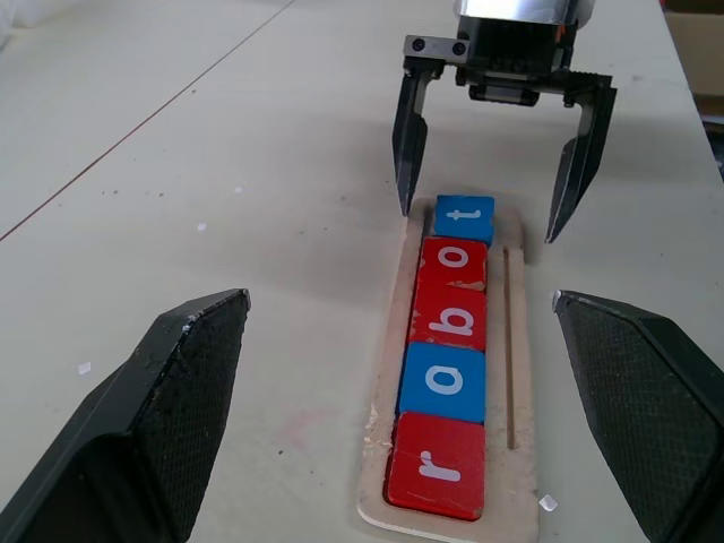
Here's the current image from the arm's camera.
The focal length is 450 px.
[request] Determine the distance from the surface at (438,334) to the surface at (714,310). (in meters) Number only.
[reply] 0.132
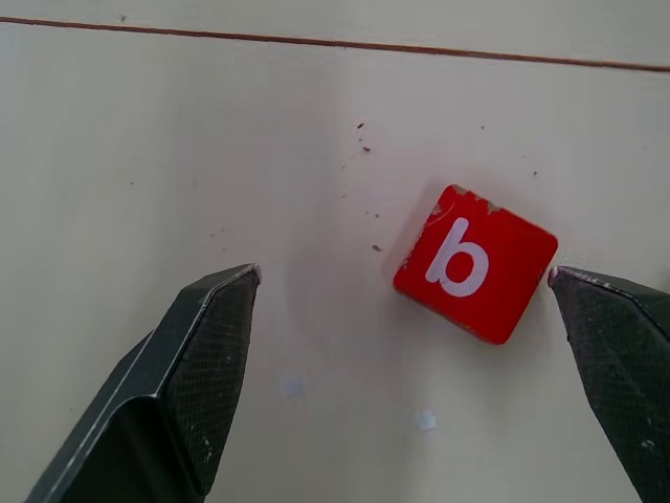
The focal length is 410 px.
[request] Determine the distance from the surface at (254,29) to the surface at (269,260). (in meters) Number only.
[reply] 0.066
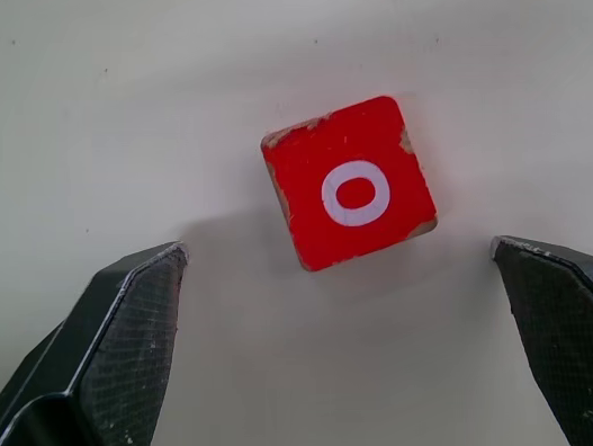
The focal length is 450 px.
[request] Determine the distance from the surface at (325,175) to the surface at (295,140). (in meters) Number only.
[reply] 0.009
